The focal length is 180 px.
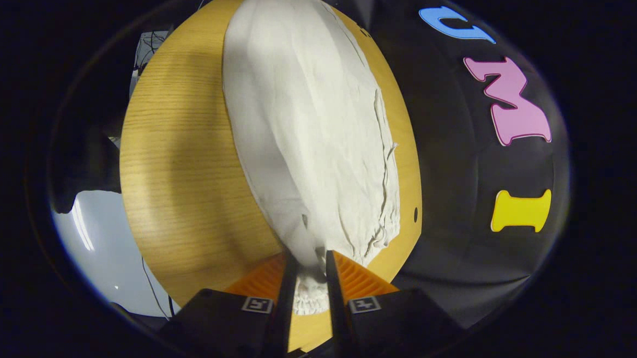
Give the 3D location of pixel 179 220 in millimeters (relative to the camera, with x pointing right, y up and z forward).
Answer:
(-84, -29, 79)

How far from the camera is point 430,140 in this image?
55.8 cm

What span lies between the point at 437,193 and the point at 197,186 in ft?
2.37

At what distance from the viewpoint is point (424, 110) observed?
21.55 inches

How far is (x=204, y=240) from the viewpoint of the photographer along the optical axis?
3.42 inches

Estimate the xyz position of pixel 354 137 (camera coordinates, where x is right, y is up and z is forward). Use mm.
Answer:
(47, 61, 217)

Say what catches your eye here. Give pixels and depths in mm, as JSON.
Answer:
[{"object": "trousers", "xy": [308, 134], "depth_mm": 148}]

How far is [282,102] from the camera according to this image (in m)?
0.13

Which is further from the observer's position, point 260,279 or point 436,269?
point 436,269

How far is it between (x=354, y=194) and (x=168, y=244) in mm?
185

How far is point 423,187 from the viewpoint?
0.61m

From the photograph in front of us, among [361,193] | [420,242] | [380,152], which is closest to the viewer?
[361,193]

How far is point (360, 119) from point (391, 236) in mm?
232

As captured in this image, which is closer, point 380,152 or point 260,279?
point 260,279

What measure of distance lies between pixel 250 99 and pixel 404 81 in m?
0.75

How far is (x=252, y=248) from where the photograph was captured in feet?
0.36

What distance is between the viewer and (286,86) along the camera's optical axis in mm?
131

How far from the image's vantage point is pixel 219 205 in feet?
0.32
